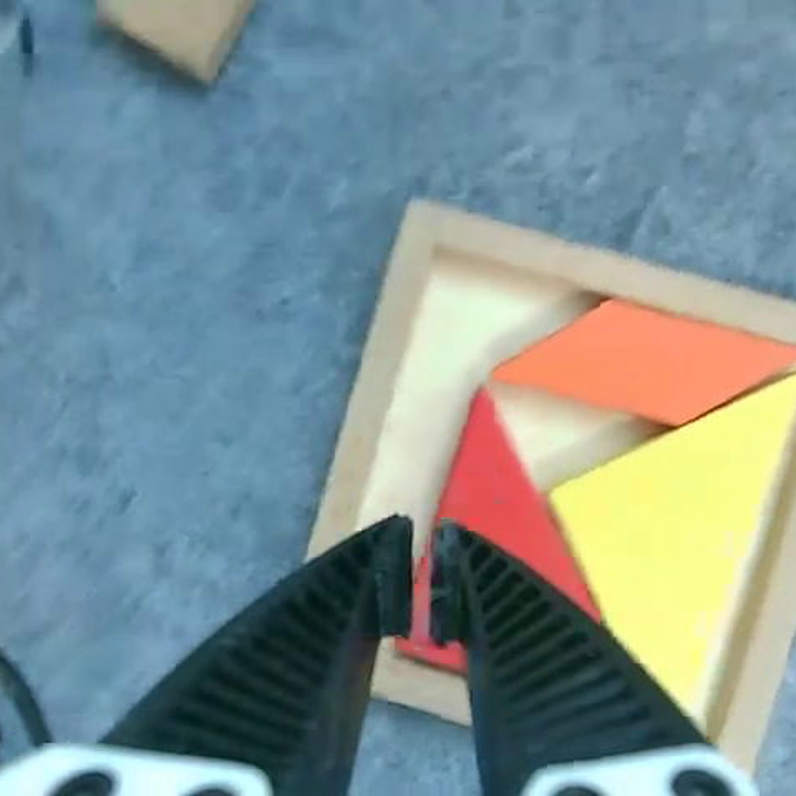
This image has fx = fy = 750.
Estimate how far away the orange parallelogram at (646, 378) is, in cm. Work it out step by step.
True size ~ 2.7 cm
Edges: (636, 417), (664, 313)
Size in the image = sqrt((664 - 636)**2 + (417 - 313)**2) = 108 px
Distance from the camera = focal length * true size / size in the image = 750 * 2.7 / 108 = 18.8 cm
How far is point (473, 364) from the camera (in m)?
0.20
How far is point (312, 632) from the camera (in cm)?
9.7
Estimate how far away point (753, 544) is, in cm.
19.5
